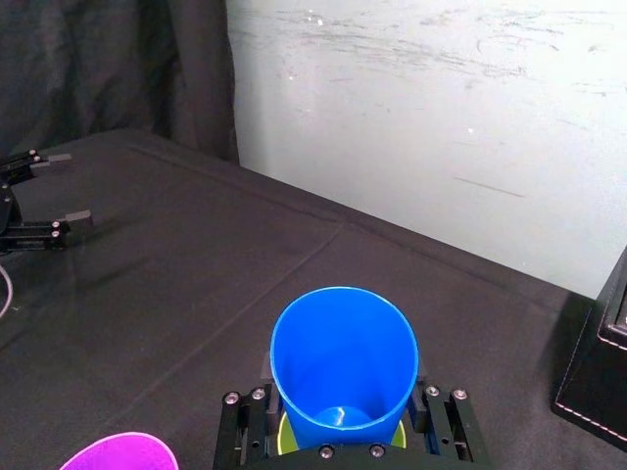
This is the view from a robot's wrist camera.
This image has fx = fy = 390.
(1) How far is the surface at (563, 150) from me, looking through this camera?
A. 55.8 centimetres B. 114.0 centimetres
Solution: A.
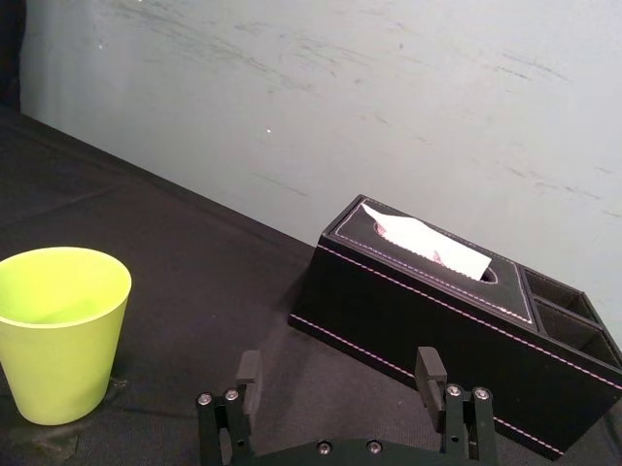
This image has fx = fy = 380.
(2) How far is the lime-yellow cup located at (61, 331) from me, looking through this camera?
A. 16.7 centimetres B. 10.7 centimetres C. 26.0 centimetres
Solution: A.
